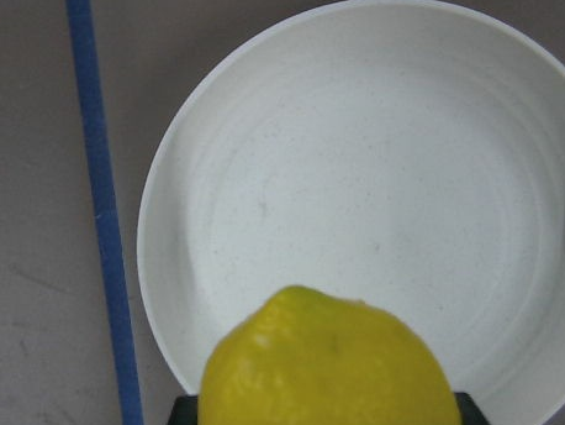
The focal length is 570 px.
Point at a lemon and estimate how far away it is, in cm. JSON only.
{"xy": [329, 412], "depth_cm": 12.0}
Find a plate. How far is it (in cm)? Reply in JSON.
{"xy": [390, 152], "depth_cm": 24.5}
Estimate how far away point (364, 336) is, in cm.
13.2
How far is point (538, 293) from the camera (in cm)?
25.4
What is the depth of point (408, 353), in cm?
13.4
